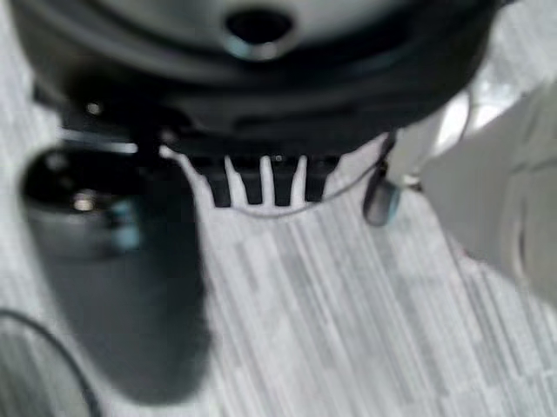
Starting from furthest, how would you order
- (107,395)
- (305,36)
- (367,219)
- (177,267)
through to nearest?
1. (107,395)
2. (367,219)
3. (177,267)
4. (305,36)

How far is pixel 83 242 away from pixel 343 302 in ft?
1.993

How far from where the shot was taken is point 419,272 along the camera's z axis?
1.919 ft

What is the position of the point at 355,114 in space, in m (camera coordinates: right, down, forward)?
(0.017, -0.023, 0.059)

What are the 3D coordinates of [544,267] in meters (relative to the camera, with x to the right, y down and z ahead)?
(0.131, 0.024, 0.128)

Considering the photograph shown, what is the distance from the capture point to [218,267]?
0.679m

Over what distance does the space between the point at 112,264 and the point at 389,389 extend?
72.9cm

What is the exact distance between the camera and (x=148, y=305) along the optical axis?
0.388 feet

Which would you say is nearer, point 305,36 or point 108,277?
point 305,36

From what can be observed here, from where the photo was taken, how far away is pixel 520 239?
0.467 feet

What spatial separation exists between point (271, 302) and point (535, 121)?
1.996 ft

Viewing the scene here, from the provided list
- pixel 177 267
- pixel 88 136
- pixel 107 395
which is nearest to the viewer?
pixel 88 136

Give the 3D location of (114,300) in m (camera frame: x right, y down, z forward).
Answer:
(-0.069, 0.035, 0.111)

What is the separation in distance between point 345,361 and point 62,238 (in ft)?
2.252

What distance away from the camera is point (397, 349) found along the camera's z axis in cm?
61.0

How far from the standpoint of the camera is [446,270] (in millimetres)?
573

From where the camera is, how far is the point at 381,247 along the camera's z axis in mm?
594

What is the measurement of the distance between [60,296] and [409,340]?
677 mm

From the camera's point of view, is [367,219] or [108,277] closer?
[108,277]

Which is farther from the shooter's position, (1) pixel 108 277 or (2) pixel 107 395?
(2) pixel 107 395

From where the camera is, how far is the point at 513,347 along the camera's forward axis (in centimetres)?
56.7

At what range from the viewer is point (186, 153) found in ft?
0.255

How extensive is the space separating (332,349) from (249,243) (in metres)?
0.328
